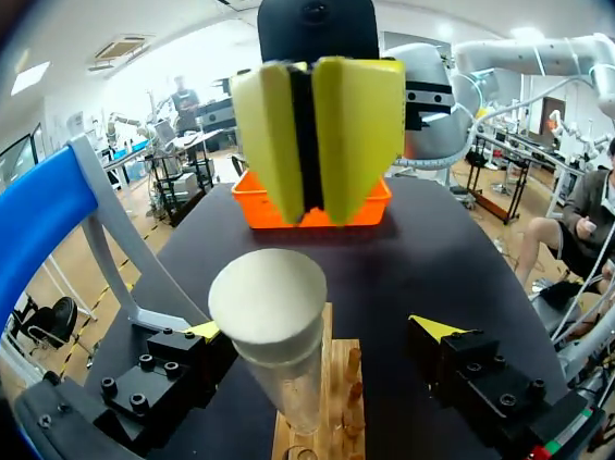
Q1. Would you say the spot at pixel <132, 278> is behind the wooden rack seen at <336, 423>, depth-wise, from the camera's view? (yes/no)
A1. yes

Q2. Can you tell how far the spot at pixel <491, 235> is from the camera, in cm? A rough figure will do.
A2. 153 cm

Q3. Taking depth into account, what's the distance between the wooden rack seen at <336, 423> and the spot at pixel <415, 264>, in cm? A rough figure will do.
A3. 27 cm

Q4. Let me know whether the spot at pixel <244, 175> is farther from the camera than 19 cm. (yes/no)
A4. yes

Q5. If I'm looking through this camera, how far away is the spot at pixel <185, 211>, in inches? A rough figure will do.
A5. 87 in

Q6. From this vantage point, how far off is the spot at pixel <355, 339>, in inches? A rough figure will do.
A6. 9 in

